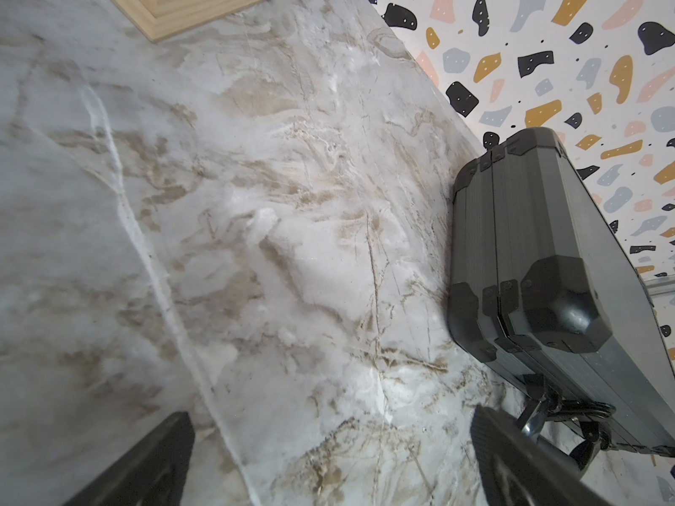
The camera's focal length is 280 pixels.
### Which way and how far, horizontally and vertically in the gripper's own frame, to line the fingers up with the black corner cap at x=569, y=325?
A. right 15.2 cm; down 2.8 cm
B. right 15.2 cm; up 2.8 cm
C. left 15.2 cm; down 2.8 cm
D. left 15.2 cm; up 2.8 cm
A

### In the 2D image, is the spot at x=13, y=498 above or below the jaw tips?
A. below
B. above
A

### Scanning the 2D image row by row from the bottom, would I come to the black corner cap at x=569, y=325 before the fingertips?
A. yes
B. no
B

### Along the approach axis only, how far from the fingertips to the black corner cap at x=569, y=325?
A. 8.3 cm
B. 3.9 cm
A

